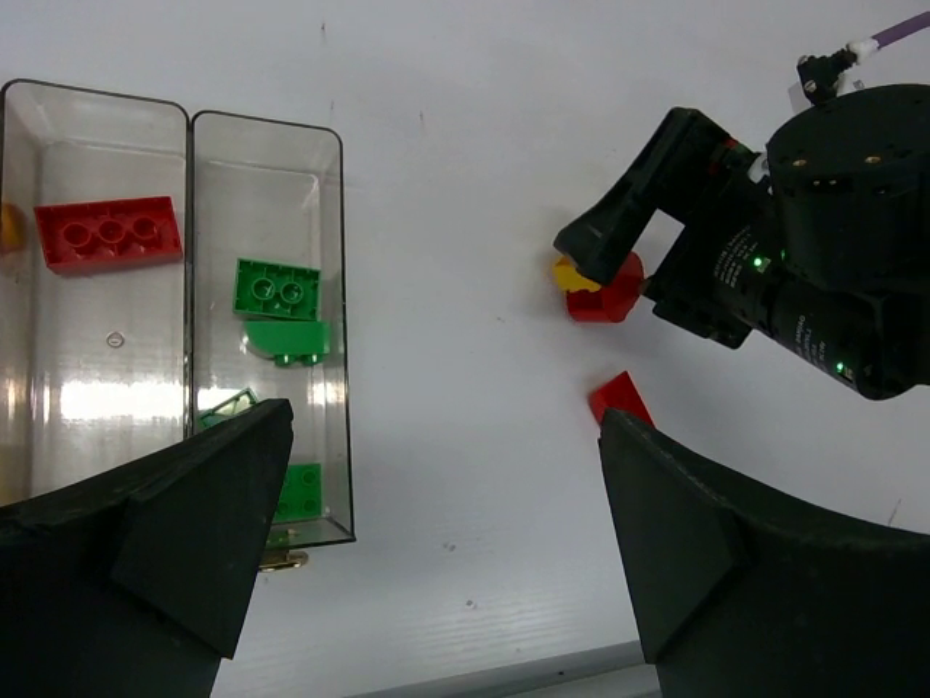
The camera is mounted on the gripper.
If a curtain were drawn across the photo starting from the left edge, would the green lego near (x=272, y=290) be hidden before the centre is?
Answer:
yes
Which of the gripper's sides, left or right, faces away from the red lego near (x=127, y=233) from the wrist camera's view?
Answer:
right
If every pixel's y were replaced by height minus y, which side would the green lego near (x=272, y=290) land on, right or left?
Answer:
left
Nudging the red lego near (x=127, y=233) sideways with fingers on its right side in the camera's view: away from the gripper or toward the gripper?
Answer:
away from the gripper
